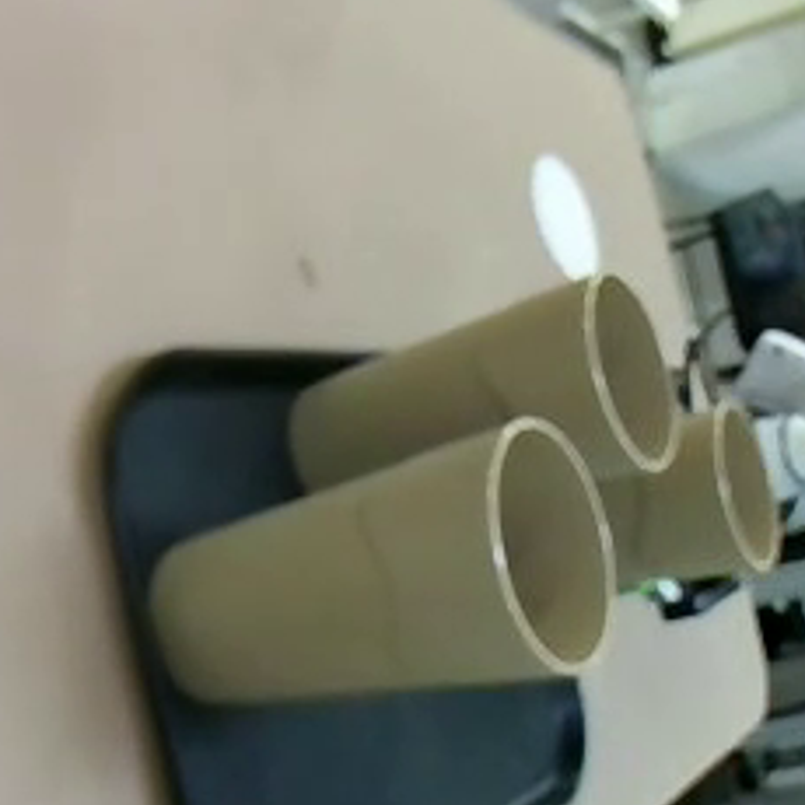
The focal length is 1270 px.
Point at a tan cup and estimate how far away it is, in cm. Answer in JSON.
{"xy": [456, 568], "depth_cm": 38.9}
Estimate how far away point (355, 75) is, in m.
0.690
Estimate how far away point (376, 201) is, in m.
0.680
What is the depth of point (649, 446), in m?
0.542
